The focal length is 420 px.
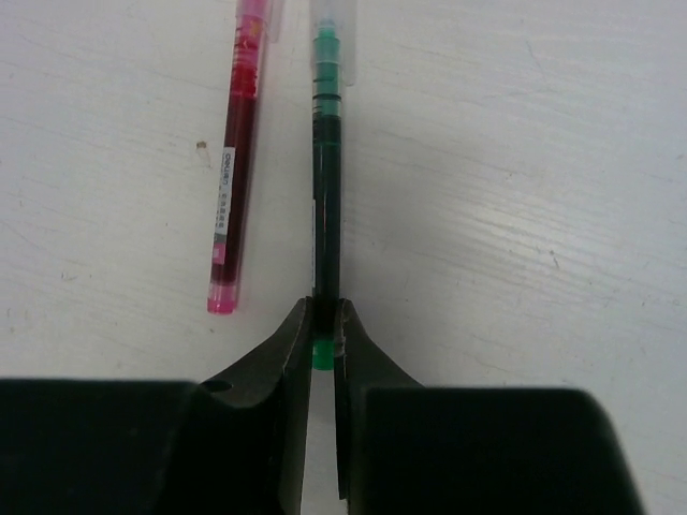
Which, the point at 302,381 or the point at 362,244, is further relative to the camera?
the point at 362,244

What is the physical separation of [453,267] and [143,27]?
5.55 inches

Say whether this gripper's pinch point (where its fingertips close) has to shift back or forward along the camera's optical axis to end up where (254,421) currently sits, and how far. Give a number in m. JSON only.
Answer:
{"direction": "back", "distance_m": 0.091}

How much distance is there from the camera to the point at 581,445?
0.032 meters

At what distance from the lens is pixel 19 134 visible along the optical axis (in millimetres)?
163

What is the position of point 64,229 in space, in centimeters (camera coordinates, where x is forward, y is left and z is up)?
(16.4, 11.0, 1.4)

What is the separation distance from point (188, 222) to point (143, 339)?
50mm

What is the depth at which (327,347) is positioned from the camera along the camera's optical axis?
0.145m

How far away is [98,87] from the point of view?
0.156 m

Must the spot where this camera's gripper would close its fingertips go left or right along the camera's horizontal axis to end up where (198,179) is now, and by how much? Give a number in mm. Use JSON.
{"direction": "left", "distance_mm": 47}

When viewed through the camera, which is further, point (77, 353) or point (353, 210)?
point (77, 353)

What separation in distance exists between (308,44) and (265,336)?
0.341ft

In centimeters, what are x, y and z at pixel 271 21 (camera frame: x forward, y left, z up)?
(14.3, 2.5, 8.3)

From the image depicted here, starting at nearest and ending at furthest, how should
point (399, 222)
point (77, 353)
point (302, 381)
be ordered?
1. point (302, 381)
2. point (399, 222)
3. point (77, 353)

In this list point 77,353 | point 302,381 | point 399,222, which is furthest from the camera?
point 77,353

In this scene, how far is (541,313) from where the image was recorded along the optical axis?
0.459 ft

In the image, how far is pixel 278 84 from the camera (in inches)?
5.73

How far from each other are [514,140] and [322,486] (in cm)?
14.2

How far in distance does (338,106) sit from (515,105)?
5.7cm

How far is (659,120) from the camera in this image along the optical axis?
129mm

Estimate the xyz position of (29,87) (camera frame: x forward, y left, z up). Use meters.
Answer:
(0.161, 0.121, 0.068)

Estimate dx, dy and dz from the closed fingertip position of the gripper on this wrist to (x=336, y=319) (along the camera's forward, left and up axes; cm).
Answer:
(-1.6, -0.4, -0.1)

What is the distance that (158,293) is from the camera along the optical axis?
161mm

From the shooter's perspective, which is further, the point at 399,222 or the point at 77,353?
the point at 77,353

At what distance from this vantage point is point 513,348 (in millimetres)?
142

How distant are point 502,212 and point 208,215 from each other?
103 mm

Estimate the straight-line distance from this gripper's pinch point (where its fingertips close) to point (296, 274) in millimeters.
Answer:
17
